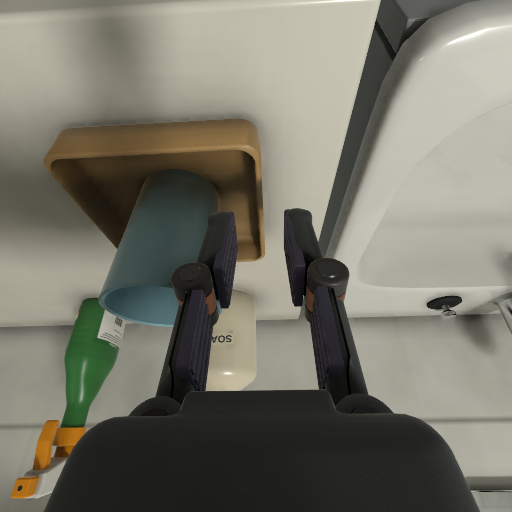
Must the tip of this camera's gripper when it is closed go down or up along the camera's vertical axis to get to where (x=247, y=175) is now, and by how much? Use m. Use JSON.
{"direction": "up", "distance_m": 0.055}

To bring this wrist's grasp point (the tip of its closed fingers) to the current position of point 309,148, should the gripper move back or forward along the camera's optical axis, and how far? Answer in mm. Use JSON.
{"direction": "forward", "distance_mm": 56}

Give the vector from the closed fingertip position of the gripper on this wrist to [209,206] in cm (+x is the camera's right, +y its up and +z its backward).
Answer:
(-3.5, 3.0, -6.0)

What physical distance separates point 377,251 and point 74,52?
0.405m

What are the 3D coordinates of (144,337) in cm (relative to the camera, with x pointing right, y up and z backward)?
(-20.1, -14.7, -50.3)

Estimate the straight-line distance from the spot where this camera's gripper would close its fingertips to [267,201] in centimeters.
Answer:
11.0

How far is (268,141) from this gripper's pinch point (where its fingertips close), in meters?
0.089

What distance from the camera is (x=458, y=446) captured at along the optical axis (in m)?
0.400

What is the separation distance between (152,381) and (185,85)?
0.453 metres

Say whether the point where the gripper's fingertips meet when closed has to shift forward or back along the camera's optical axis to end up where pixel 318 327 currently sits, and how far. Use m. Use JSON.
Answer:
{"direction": "back", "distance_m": 0.047}

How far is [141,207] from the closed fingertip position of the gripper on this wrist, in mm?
93

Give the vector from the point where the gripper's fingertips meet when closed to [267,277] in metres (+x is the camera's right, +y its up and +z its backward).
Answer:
(0.013, -0.032, -0.224)

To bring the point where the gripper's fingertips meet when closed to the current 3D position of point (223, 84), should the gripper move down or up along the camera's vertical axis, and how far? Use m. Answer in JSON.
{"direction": "up", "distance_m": 0.091}

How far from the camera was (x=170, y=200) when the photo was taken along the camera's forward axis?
18.0 centimetres

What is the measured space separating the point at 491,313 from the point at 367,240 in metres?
0.377

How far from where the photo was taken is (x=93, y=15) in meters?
0.129

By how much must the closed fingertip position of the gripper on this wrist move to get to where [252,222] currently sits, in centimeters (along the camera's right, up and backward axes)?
(-0.5, 2.6, -11.9)

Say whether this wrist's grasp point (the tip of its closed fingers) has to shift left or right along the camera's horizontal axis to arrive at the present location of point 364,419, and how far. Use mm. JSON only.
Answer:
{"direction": "right", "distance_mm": 18}

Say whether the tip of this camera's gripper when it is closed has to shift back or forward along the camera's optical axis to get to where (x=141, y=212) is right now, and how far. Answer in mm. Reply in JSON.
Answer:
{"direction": "forward", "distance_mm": 42}

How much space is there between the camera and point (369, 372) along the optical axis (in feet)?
1.495
